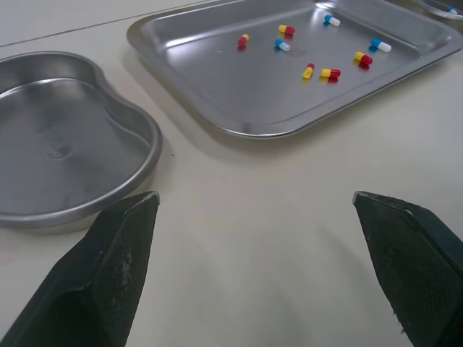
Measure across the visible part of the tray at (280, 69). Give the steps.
True span: about 22.6 cm
Edges: (153, 69), (421, 69)
Span in pixels = 421 - 153 = 268 px
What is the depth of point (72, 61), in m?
0.227
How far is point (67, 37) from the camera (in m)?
0.298
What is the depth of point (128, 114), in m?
0.194
